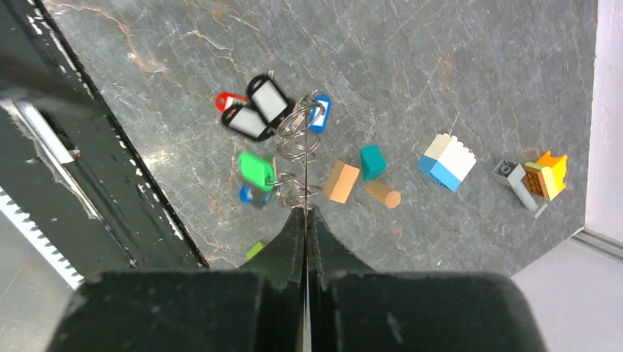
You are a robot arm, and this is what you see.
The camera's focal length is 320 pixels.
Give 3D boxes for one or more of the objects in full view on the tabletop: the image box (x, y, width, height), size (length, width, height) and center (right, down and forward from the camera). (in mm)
orange wooden block: [323, 160, 37, 44]; [49, 25, 25]; [36, 7, 415] mm
wooden cylinder: [366, 180, 35, 28]; [24, 23, 50]; [94, 22, 430] mm
teal block: [360, 144, 26, 37]; [46, 30, 20]; [82, -16, 429] mm
white and blue toy brick: [417, 133, 59, 58]; [66, 64, 32]; [193, -22, 464] mm

